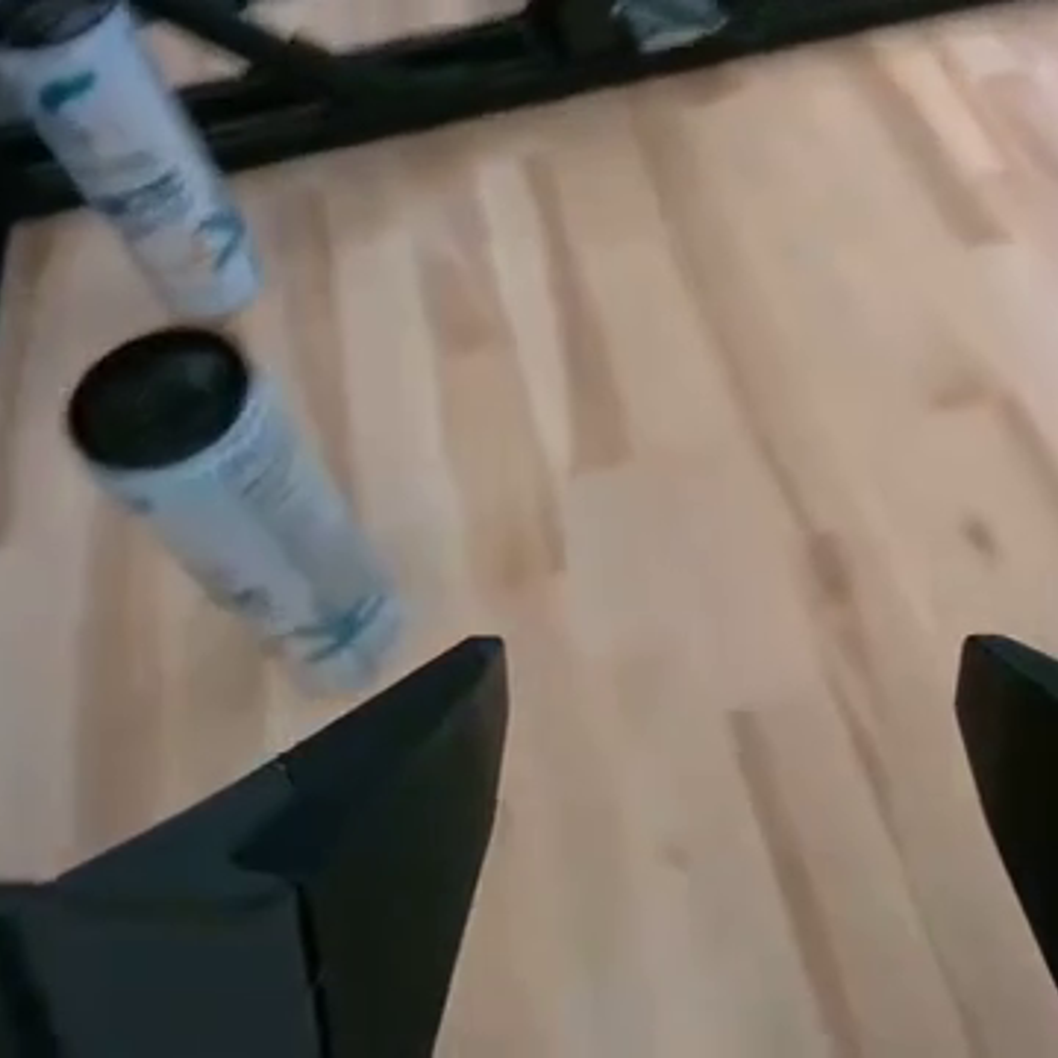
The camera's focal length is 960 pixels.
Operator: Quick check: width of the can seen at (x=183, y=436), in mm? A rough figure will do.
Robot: ~53 mm
